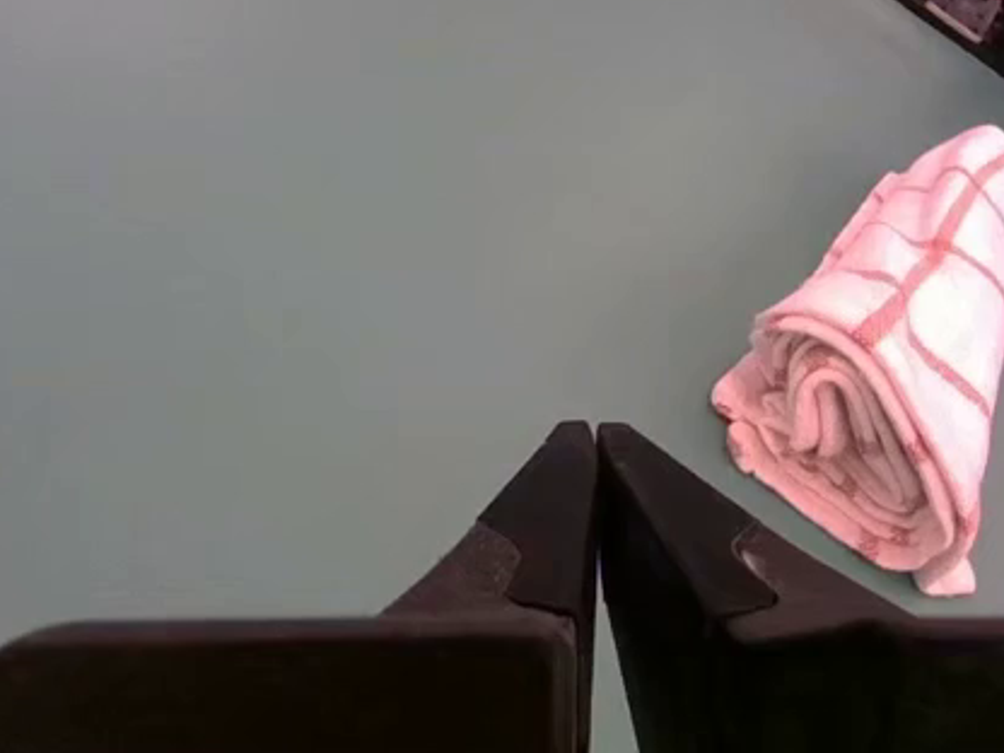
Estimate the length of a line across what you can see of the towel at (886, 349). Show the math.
Actual size ≈ 8.3 cm
Endpoints: (751, 330), (1002, 366)
Apparent size = √((1002 - 751)² + (366 - 330)²) = 254 px
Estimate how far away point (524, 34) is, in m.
0.376
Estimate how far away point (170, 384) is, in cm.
18.5
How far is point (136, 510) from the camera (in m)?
0.163
